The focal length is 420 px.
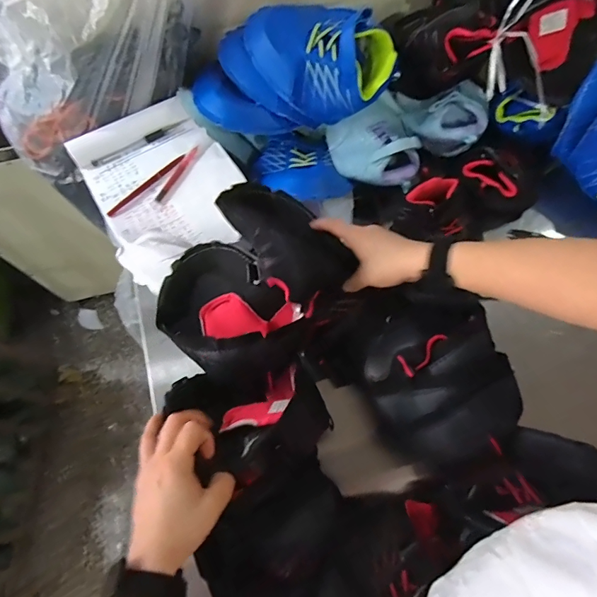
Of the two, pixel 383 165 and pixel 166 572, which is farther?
pixel 383 165

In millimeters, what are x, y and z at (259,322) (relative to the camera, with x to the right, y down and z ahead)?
(-46, 29, 502)

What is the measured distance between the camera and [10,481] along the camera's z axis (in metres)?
1.05

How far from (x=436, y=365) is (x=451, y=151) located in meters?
0.43

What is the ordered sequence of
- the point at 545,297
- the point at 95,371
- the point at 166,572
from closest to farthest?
the point at 166,572, the point at 545,297, the point at 95,371

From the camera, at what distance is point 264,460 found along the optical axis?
422 millimetres

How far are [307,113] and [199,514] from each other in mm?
538

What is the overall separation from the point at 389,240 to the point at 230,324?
8.07 inches

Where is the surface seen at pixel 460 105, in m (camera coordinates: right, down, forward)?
(0.271, -0.323, 0.699)

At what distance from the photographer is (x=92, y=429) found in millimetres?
1354

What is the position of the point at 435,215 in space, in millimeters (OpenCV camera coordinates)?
(206, -125, 629)

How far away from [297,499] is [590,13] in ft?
2.47

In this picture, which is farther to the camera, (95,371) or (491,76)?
(95,371)

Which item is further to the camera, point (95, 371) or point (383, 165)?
point (95, 371)

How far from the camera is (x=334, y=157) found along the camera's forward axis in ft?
2.17

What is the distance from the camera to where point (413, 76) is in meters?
0.64

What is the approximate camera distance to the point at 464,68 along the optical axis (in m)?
0.63

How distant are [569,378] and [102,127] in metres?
0.73

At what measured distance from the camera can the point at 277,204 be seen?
0.53 meters

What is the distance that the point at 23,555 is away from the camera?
1084 millimetres

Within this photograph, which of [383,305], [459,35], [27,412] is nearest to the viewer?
[383,305]

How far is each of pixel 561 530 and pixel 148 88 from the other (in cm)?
68.8

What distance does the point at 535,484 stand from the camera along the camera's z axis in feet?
1.44
